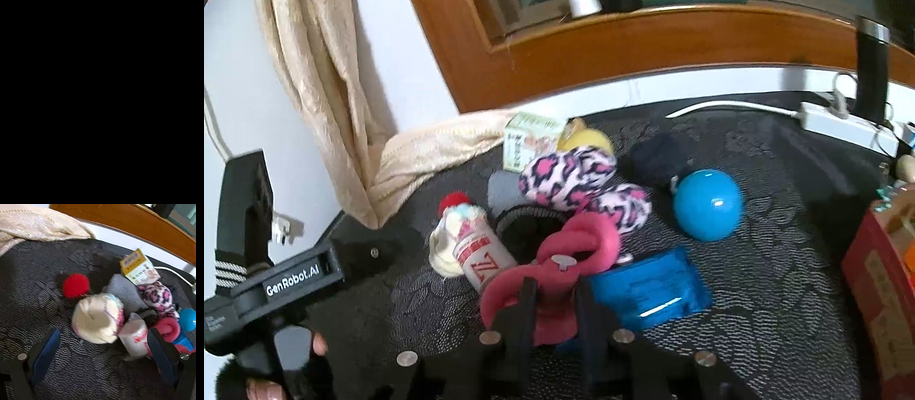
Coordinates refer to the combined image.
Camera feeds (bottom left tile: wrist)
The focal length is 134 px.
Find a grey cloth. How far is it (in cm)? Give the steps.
Pixel: (123, 290)
Edges: (110, 279), (138, 310)
Size in the image = √((138 - 110)² + (310 - 279)²) = 42 px
Real size ≈ 6.6 cm
Distance from the camera = focal length · real size / size in the image = 134 · 6.6 / 42 = 21.1 cm
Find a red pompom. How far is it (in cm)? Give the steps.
Pixel: (76, 285)
Edges: (62, 287), (89, 283)
Size in the image = √((89 - 62)² + (287 - 283)²) = 27 px
Real size ≈ 4.2 cm
Distance from the camera = focal length · real size / size in the image = 134 · 4.2 / 27 = 20.8 cm
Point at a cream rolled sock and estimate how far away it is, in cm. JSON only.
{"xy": [97, 320], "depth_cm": 15.8}
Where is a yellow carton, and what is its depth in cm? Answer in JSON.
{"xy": [138, 269], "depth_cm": 20.7}
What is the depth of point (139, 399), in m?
0.133
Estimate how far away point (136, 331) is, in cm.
15.1
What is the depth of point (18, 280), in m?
0.192
